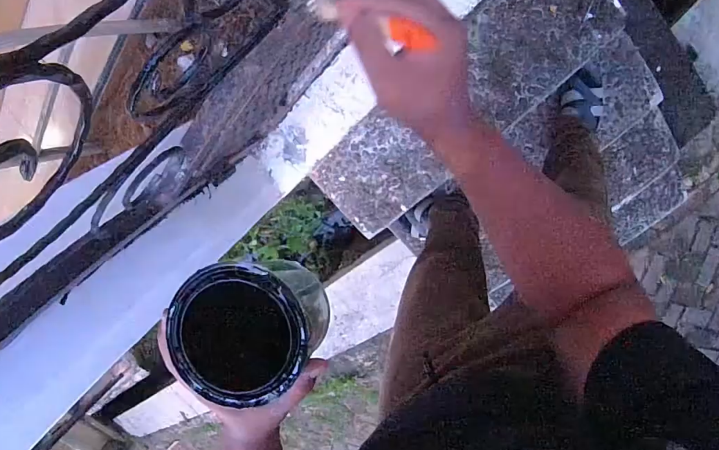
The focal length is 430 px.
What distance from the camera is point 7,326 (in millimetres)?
373

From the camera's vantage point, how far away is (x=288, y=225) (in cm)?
224.7

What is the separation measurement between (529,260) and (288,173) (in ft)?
2.597

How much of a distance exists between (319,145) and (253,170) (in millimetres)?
172

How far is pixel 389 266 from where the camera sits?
196.3 centimetres

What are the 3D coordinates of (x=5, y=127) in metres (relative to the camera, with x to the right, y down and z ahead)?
(-1.297, -0.407, 1.172)

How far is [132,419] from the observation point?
3.702 meters

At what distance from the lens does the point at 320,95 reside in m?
0.927

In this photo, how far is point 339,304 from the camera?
210.0 centimetres

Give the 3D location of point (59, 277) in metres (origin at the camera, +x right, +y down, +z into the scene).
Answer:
(-0.385, 0.067, 0.451)

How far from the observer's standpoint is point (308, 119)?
0.966 meters

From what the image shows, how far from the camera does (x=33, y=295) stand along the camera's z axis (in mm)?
404

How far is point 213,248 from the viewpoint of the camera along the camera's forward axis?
2.871 feet

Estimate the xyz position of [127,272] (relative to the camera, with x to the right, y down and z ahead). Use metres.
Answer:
(-0.398, 0.080, 0.658)
